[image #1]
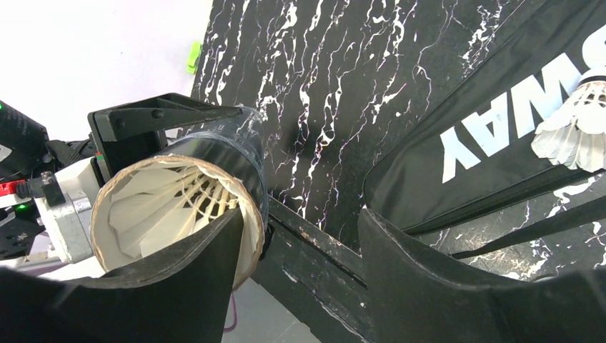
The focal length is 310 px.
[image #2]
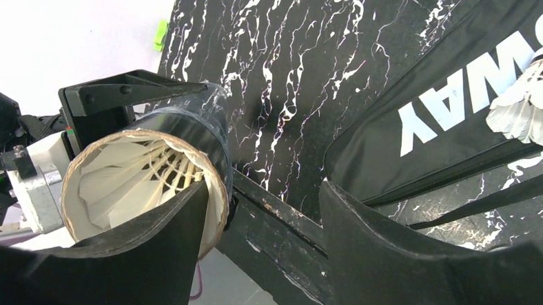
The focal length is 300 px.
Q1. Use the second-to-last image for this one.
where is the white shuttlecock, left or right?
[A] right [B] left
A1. A

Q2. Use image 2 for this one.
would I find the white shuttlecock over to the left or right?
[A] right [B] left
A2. A

